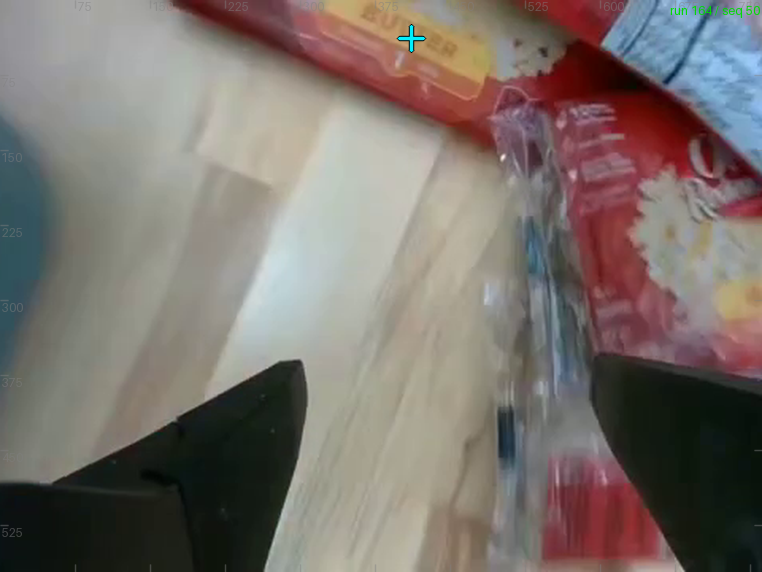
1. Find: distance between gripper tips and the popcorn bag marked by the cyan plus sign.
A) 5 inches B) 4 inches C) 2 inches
A
